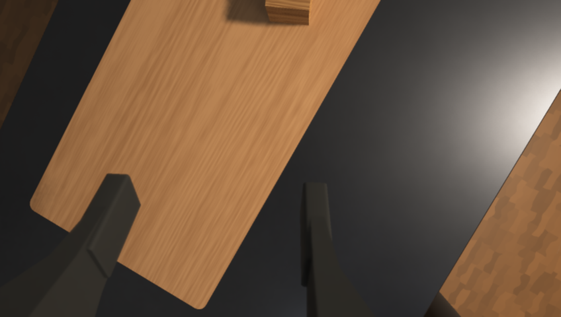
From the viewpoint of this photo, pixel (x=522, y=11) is 335 mm away.
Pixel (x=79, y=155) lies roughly 321 mm from the fingertips.
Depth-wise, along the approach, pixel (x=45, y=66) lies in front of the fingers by 254 mm.
